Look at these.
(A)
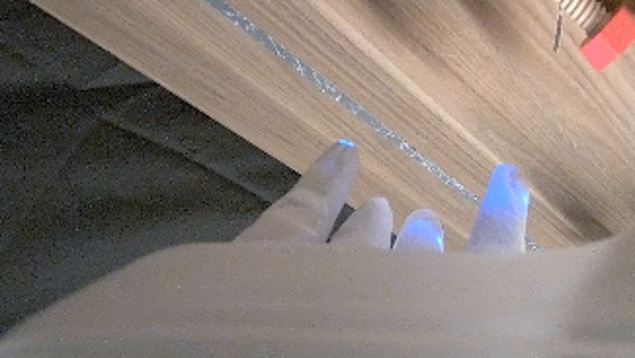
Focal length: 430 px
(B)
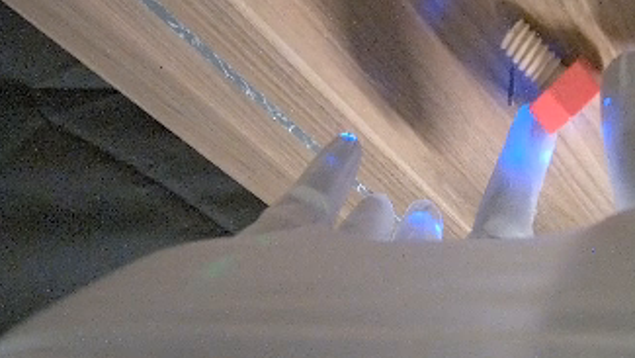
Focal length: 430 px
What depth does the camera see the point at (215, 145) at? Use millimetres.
The camera is 496 mm from the point at (215, 145).

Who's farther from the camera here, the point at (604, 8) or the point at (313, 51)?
The point at (313, 51) is further away.

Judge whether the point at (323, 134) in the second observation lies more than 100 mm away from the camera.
Yes

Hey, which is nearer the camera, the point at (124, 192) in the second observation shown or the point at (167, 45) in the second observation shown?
the point at (167, 45) in the second observation shown

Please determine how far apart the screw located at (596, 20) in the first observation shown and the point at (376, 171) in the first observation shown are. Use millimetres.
Straight line: 316 mm.

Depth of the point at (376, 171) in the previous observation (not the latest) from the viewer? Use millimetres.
About 463 mm.

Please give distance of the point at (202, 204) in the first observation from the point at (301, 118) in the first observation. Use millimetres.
About 197 mm apart.

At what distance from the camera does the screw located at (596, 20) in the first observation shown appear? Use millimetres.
I'd say 155 mm.

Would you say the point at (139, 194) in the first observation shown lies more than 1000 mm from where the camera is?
No

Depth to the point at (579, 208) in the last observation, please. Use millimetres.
It's roughly 192 mm from the lens.

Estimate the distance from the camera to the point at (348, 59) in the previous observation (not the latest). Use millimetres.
Estimated at 303 mm.

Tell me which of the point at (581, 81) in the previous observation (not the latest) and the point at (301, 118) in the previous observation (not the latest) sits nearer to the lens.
The point at (581, 81) in the previous observation (not the latest), by the look of it.

